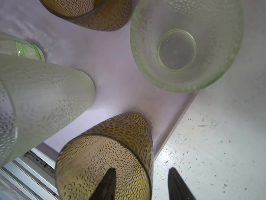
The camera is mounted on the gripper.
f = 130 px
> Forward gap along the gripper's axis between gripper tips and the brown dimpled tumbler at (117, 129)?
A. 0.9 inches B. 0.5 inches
A
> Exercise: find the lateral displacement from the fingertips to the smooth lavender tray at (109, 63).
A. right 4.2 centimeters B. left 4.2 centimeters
B
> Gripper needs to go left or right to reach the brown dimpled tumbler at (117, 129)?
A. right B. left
B
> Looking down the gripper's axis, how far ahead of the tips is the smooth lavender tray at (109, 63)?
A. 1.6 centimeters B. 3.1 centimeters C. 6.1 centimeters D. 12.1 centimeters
D
